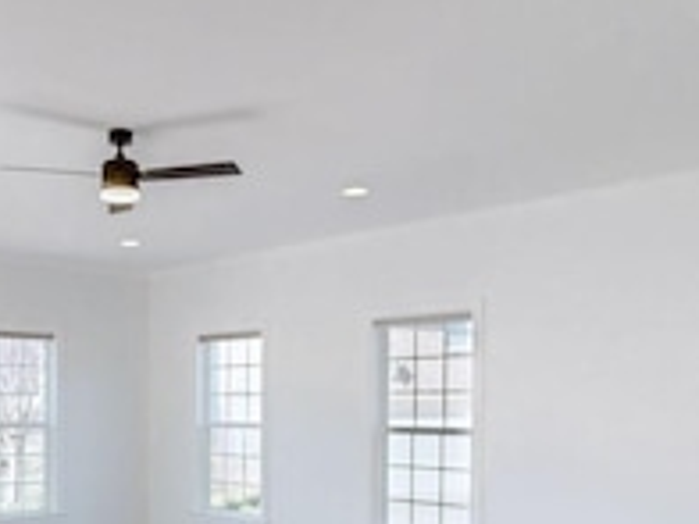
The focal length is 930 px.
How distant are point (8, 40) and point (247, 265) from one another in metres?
4.59

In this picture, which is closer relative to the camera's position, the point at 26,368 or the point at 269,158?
the point at 269,158

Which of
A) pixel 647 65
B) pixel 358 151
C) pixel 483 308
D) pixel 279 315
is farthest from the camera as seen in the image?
pixel 279 315

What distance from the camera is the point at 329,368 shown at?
7.03 m

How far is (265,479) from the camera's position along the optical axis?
7285 mm

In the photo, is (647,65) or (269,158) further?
(269,158)

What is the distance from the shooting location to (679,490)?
17.7ft

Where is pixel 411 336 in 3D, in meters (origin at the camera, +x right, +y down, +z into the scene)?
(0.38, 0.55, 6.80)

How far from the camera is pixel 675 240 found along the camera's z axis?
5599 mm

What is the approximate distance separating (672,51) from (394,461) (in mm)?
3754

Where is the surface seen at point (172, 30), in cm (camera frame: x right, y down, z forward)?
(-61, -76, 319)

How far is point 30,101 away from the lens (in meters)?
3.77

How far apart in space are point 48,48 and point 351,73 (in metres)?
1.14

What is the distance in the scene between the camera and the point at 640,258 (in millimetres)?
5715

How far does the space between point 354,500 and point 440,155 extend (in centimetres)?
286

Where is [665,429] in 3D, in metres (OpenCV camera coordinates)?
(1.66, 0.95, 5.50)

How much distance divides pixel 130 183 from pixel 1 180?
1.28m

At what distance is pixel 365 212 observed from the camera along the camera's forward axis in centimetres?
623

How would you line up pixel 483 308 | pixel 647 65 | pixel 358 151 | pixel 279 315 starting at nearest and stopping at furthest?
pixel 647 65 → pixel 358 151 → pixel 483 308 → pixel 279 315

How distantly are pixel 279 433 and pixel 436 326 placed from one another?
5.03 ft

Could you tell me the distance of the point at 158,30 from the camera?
3.18 m

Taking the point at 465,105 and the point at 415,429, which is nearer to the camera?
the point at 465,105

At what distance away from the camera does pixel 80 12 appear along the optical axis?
3.01 metres
